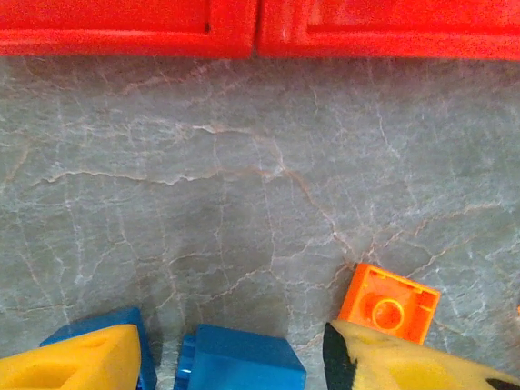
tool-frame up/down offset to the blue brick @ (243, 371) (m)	down: 0.03
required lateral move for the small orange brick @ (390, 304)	right
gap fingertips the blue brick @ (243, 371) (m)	0.03
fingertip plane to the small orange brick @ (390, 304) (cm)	4
